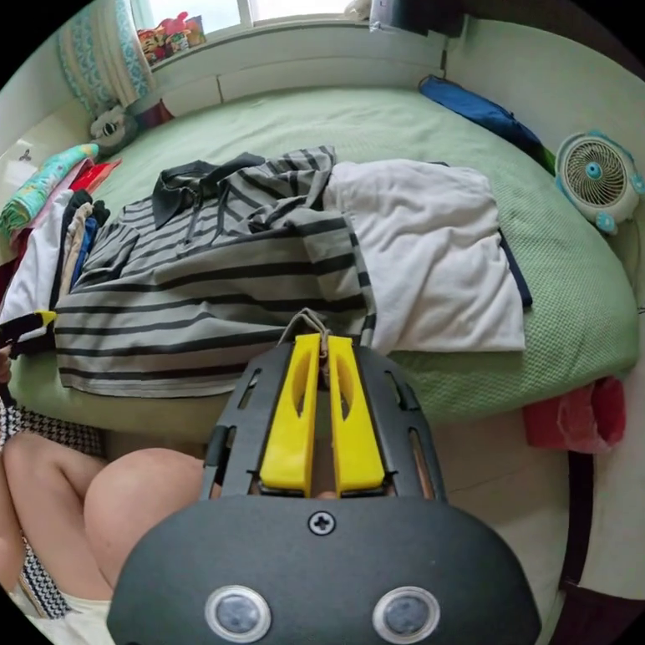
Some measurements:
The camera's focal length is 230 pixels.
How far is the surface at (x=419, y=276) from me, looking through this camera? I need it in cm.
21.9

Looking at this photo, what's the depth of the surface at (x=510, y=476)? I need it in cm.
49.7

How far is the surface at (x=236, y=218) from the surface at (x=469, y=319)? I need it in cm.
34.8

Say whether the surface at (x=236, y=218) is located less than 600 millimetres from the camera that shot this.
Yep.

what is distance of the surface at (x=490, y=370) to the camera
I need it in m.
0.226

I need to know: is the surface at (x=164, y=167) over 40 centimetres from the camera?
Yep.

